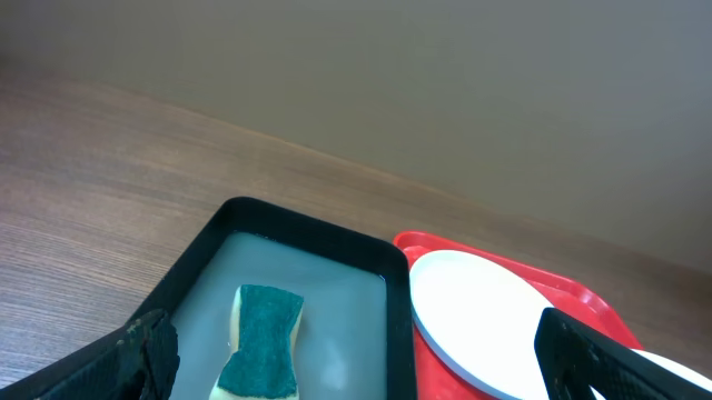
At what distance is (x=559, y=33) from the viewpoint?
1.688 ft

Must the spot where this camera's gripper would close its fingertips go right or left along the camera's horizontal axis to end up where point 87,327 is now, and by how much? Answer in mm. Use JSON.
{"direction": "left", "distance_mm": 181}

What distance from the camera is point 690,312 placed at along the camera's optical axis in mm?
565

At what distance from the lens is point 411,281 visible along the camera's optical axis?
1.198 feet

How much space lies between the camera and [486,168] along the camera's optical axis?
24.46 inches

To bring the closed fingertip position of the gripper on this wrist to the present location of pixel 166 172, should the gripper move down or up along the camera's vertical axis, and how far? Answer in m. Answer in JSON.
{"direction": "up", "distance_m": 0.067}

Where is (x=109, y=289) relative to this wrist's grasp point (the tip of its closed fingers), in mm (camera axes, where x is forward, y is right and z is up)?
(176, -186, -33)

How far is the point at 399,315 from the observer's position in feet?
1.05

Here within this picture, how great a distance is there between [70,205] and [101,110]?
22.3 cm

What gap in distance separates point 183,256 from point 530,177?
0.57 metres

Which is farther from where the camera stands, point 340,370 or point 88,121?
point 88,121

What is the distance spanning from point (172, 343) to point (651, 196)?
2.599 feet

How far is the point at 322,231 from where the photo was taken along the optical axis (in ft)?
1.20

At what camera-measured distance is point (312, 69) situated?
0.55m

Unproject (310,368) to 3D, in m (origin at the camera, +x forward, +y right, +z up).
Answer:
(0.268, -0.034, -0.125)

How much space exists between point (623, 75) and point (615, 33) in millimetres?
65

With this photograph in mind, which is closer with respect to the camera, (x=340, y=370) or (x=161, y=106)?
(x=340, y=370)

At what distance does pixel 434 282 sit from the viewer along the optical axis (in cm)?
40.3

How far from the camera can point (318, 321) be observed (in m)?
0.31

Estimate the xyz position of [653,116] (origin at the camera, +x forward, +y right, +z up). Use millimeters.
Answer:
(568, 472, 135)

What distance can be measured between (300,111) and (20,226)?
0.38m

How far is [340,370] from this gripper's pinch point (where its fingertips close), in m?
0.20

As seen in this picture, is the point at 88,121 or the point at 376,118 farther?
the point at 376,118

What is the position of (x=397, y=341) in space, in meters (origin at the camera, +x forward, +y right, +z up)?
(0.298, 0.034, -0.117)

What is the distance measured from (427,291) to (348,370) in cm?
14.0

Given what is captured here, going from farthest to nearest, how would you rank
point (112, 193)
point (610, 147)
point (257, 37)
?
point (610, 147) > point (257, 37) > point (112, 193)

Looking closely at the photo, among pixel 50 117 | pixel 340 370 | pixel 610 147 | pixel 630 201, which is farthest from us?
pixel 630 201
